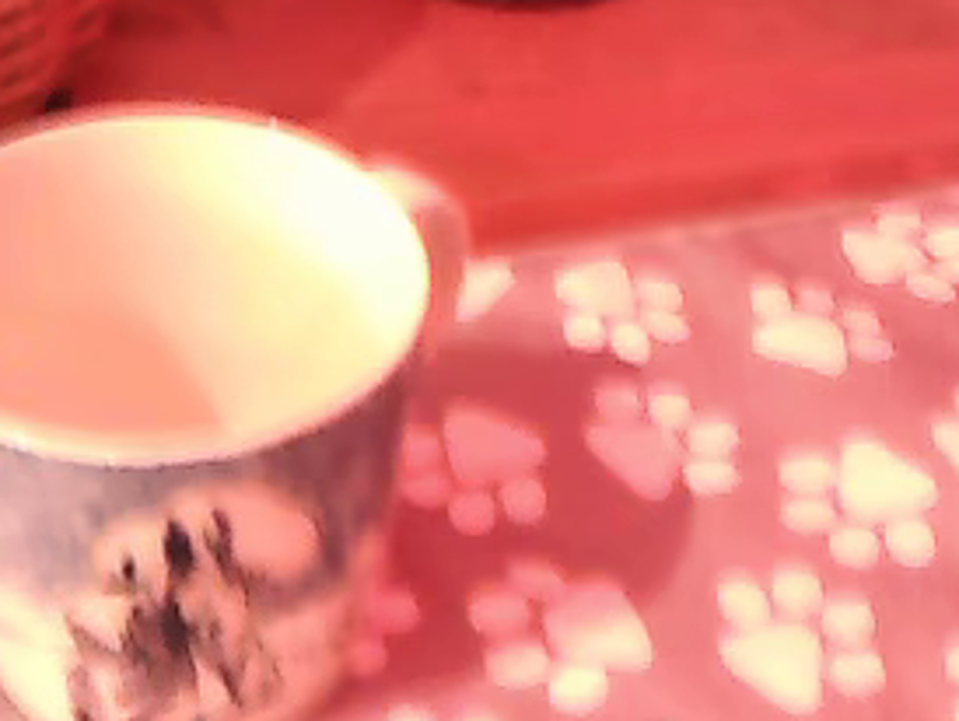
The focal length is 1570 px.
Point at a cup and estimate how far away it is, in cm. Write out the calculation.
Location: (152, 320)
Edge pixels: (34, 717), (212, 109)
Size in pixels = sqrt((212 - 34)**2 + (717 - 109)**2) = 634 px
Physical size ~ 10.6 cm
Distance from the camera = focal length * physical size / size in pixels = 1570 * 10.6 / 634 = 26.2 cm
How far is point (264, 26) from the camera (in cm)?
44.5
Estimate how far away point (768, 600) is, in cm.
29.8
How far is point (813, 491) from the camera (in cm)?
31.9
